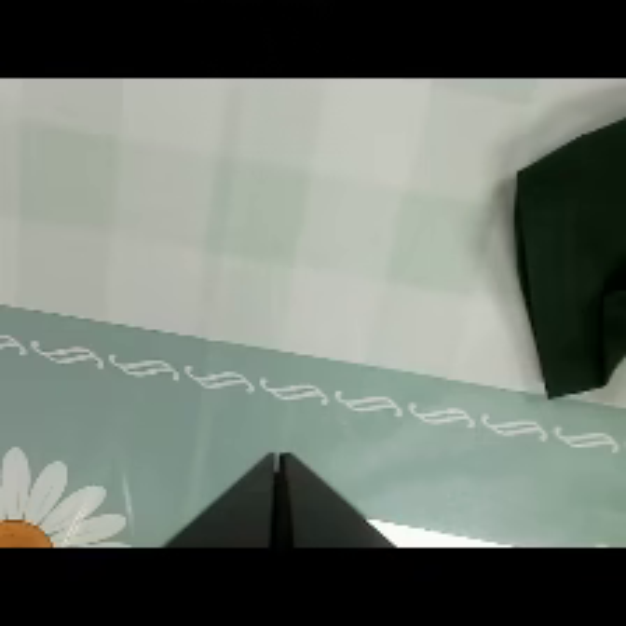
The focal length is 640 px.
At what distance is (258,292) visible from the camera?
296mm

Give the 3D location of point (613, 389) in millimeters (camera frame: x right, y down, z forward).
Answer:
(164, 20, 309)

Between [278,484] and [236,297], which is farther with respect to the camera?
[236,297]

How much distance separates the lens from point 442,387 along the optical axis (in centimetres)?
31.2

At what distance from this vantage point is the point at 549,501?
335mm

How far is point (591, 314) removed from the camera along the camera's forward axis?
0.29m

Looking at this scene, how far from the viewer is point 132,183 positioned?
0.28m

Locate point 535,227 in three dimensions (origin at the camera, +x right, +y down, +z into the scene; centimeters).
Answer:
(11.5, -5.3, 28.1)

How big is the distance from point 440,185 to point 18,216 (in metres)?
0.19

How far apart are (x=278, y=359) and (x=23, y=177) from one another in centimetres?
13.9

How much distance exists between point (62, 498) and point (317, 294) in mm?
173

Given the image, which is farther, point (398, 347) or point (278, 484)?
point (398, 347)

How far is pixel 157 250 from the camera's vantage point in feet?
0.95

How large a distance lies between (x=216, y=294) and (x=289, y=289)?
34 millimetres

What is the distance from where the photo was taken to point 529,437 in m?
0.32

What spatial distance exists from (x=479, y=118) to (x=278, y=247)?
100 millimetres

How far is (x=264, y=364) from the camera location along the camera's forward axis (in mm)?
309

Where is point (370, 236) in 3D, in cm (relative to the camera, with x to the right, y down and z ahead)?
(4.4, -5.0, 28.5)

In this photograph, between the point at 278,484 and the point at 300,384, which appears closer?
the point at 278,484

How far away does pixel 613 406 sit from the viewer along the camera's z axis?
31.3 centimetres

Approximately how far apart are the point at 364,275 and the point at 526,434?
0.12 meters
